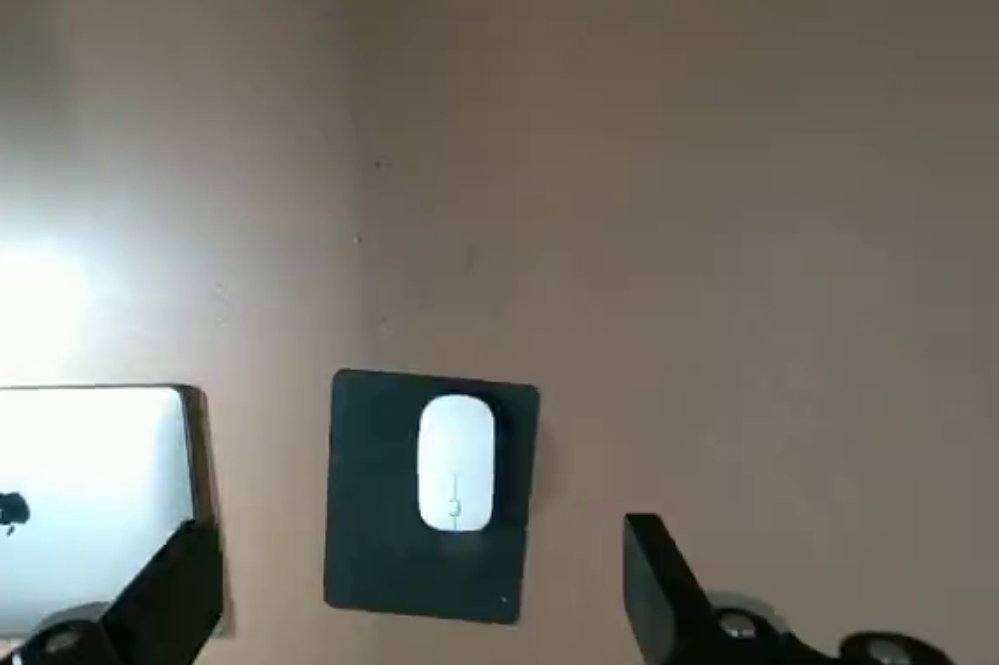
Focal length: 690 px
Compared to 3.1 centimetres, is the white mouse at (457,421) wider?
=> yes
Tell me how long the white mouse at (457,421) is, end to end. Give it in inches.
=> I'd put the white mouse at (457,421) at 4.3 inches.
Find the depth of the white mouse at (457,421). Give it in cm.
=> Approximately 52.2 centimetres.
